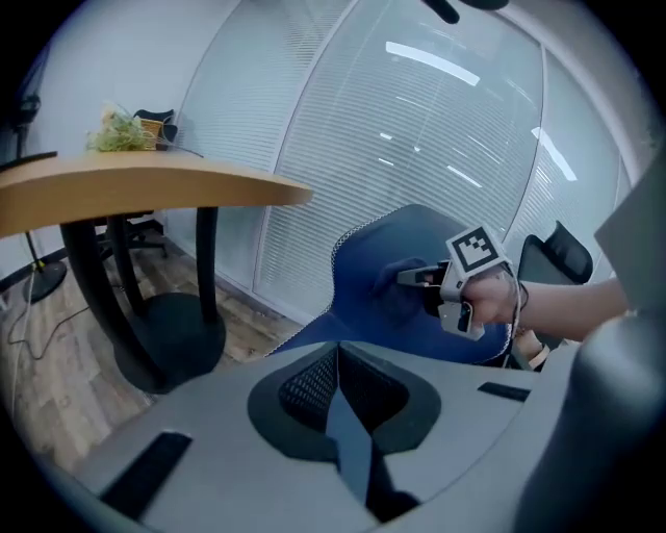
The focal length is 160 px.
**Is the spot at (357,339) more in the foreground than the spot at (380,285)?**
no

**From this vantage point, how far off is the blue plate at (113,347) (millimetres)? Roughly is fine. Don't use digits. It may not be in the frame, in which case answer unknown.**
unknown

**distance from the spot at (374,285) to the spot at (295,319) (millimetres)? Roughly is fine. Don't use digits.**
six hundred seventy-one millimetres

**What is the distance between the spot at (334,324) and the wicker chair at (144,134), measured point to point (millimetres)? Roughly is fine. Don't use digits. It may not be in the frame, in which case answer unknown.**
unknown

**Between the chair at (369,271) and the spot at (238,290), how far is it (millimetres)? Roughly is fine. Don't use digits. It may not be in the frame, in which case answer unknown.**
eight hundred ninety-seven millimetres

